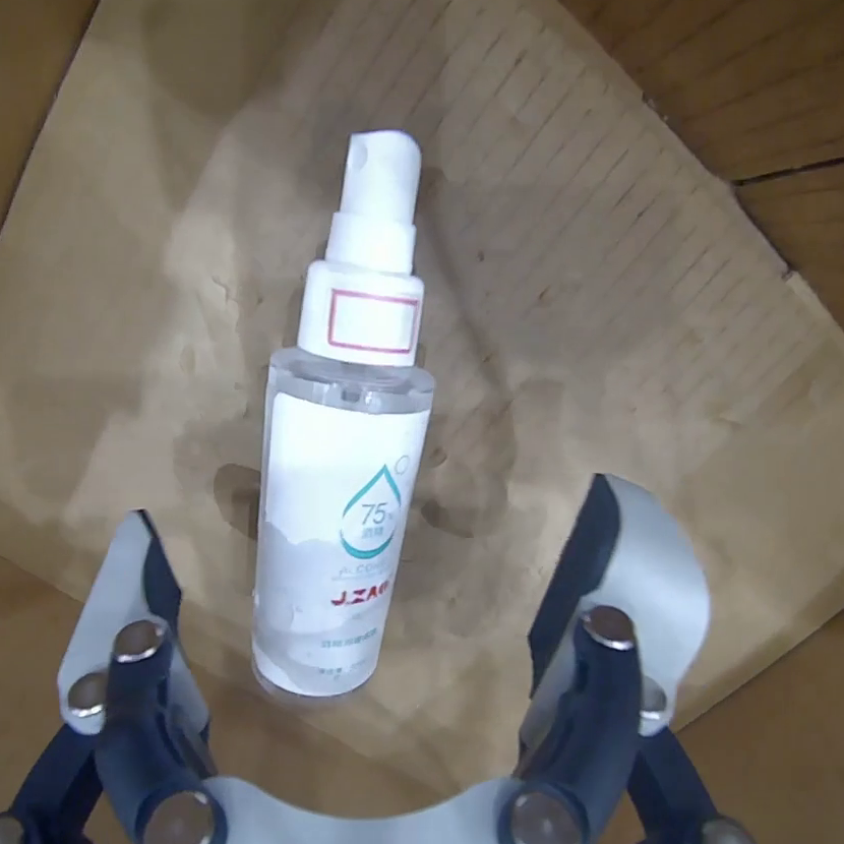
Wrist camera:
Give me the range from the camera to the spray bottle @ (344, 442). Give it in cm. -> roughly 10.1 cm
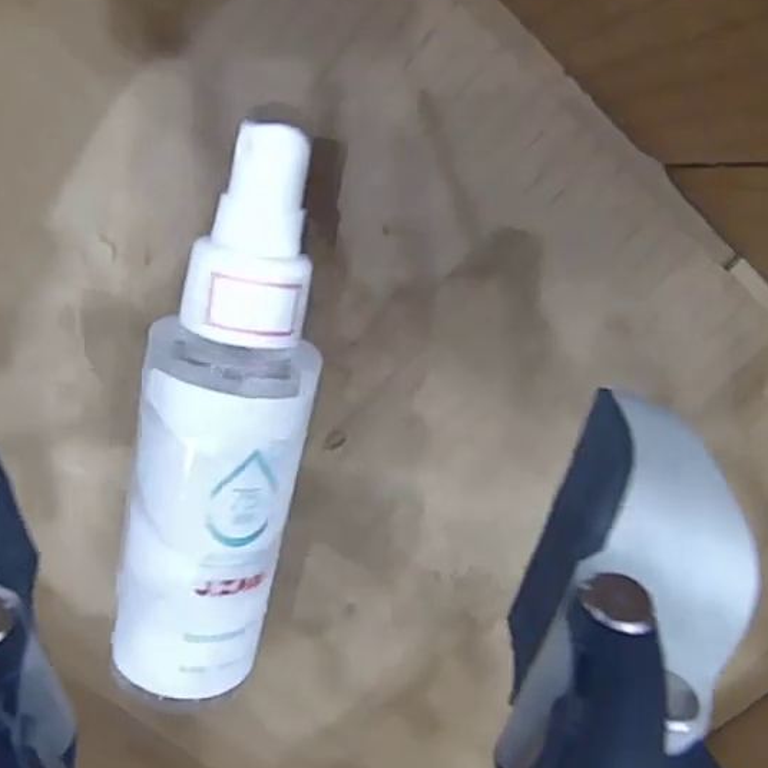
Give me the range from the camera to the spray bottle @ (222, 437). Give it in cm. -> roughly 13.4 cm
